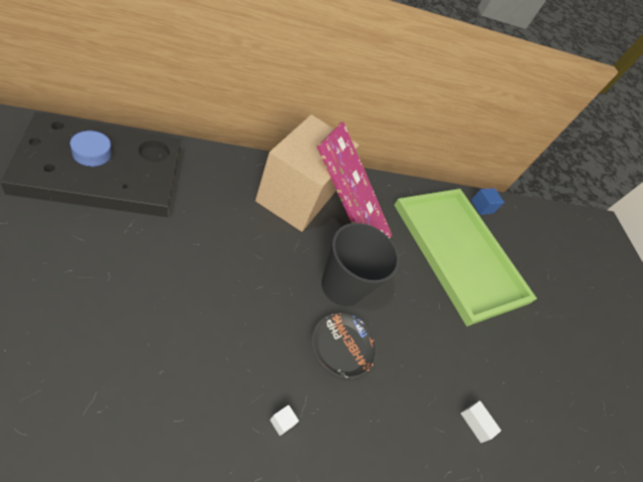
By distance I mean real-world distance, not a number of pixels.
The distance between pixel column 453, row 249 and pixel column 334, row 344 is 27.3 cm.
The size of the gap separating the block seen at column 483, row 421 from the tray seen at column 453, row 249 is 11.2 cm.
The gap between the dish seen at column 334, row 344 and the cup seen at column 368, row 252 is 1.5 cm.
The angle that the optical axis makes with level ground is 51 deg.
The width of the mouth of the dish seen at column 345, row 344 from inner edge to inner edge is 7.9 cm.
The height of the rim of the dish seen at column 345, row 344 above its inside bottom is 0.9 cm.
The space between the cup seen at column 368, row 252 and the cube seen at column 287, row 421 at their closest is 14.8 cm.
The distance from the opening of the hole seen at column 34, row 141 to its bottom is 0.7 cm.
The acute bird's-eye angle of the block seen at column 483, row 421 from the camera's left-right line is 58 deg.
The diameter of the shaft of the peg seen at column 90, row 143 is 4.5 cm.
